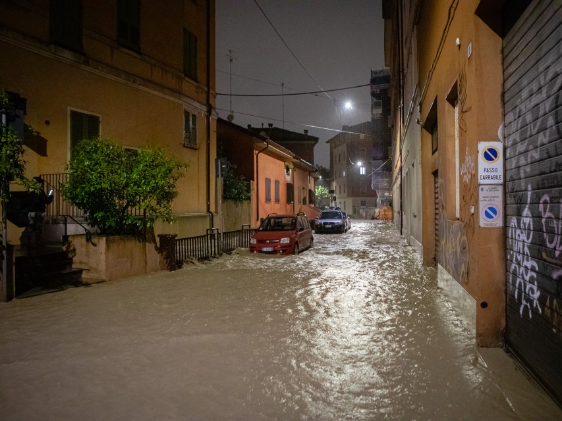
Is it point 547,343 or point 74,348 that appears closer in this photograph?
point 547,343

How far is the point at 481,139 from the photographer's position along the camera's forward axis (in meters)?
4.15

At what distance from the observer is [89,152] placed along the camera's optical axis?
27.7ft

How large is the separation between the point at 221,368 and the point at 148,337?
149 centimetres

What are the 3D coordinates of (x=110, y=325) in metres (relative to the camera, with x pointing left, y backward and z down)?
(2.52, -5.30, 1.70)

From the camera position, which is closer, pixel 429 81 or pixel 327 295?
pixel 327 295

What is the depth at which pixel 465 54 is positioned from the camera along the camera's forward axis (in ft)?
15.5

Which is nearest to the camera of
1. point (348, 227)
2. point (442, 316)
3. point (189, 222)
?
point (442, 316)

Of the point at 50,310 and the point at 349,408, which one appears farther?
the point at 50,310

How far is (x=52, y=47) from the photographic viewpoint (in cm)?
1055

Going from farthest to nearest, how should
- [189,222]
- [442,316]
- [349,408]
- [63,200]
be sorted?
[189,222], [63,200], [442,316], [349,408]

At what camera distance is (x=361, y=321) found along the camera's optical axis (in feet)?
17.5

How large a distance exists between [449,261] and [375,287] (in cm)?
190

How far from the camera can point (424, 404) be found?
9.78 ft

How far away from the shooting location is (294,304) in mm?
6382

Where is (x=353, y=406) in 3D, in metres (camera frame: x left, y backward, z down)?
(-0.63, -3.00, 1.70)

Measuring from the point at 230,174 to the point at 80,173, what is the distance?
10820 millimetres

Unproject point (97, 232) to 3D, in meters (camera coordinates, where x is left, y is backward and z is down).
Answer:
(4.71, -9.23, 0.57)

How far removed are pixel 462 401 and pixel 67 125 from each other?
12.2 m

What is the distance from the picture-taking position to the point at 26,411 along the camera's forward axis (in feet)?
10.00

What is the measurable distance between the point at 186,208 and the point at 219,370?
12.1 m

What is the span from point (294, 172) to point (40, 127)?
68.8ft

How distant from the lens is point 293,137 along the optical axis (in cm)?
5171
